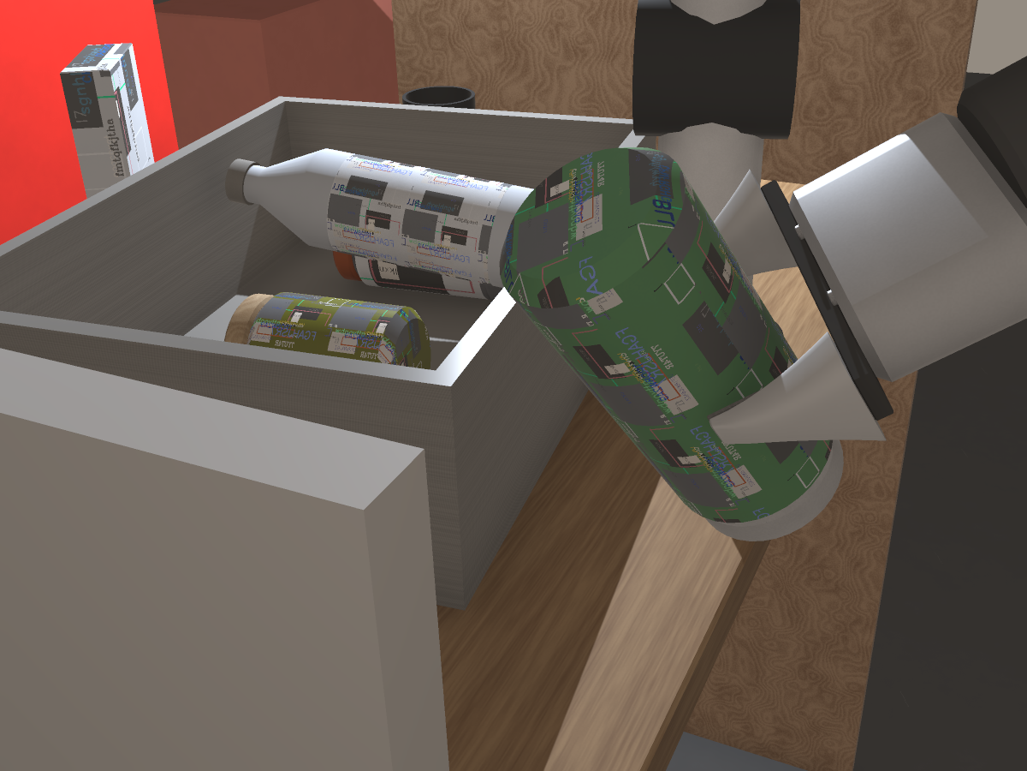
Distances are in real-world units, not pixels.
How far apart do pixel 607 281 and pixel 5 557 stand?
0.553ft

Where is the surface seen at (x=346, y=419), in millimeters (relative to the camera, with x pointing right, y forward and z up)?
(-74, 506, -15)

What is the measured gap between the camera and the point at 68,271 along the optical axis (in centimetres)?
67.3

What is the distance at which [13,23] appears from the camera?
3.661 ft

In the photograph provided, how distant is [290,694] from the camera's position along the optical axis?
0.22 meters

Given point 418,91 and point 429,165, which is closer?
point 429,165

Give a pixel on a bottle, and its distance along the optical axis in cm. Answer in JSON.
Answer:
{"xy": [386, 210], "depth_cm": 73.7}

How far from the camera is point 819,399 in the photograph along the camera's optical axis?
334 millimetres

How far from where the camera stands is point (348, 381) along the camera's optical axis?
0.49 metres

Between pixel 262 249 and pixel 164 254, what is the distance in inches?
4.96

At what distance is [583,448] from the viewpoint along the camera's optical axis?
65.8 centimetres

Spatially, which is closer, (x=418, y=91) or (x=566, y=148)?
(x=566, y=148)

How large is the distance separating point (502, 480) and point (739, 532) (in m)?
0.17

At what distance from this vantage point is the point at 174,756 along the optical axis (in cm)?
24.5

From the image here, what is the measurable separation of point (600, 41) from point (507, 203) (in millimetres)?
570

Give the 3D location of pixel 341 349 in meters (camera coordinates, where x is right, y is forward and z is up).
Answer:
(-0.096, 0.638, 0.020)

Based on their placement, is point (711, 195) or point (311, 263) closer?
point (711, 195)

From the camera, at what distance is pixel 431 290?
0.83 metres
